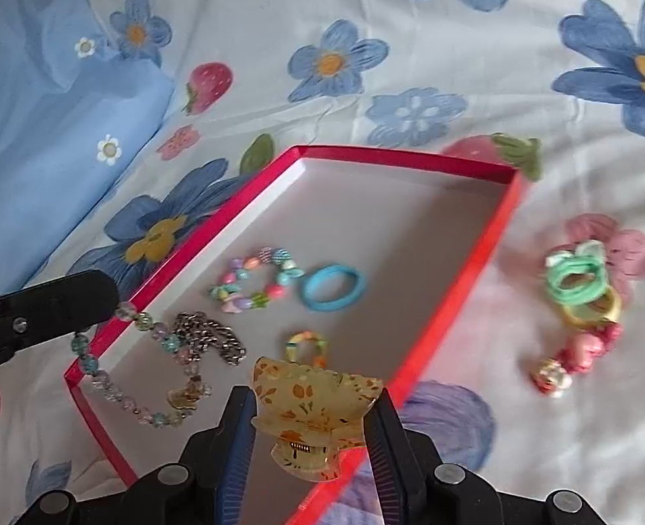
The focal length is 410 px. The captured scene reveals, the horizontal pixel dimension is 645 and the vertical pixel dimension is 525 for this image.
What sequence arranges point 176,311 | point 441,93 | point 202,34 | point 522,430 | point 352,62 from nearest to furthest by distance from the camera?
point 522,430 → point 176,311 → point 441,93 → point 352,62 → point 202,34

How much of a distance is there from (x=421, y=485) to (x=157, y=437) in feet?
0.657

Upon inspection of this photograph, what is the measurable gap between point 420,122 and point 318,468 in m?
0.374

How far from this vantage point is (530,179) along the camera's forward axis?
0.287 m

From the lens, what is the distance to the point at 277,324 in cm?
25.5

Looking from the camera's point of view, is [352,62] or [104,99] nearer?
[352,62]

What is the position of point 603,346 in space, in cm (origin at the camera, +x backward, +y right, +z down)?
(-17.0, 14.7, 4.0)

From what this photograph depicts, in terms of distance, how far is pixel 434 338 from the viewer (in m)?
0.188

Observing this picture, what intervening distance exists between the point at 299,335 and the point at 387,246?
8.5 cm

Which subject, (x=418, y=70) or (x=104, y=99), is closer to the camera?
(x=418, y=70)

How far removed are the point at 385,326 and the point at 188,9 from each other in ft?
2.025

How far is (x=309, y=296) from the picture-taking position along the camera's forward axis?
0.857 feet

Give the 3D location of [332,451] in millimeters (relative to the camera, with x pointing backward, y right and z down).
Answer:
(-117, 3, 59)

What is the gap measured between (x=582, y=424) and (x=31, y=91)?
93.8 cm

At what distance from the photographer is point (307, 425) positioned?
116 mm

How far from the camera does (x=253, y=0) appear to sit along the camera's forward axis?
19.76 inches

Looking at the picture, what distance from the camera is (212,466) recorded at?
0.256ft

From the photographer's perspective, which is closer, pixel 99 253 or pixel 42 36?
pixel 99 253

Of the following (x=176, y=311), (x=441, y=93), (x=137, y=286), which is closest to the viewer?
(x=176, y=311)

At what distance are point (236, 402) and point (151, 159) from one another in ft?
1.888

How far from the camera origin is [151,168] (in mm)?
565

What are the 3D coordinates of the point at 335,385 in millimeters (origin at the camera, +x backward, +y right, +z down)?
(-115, 4, 36)

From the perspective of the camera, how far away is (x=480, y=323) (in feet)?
0.690
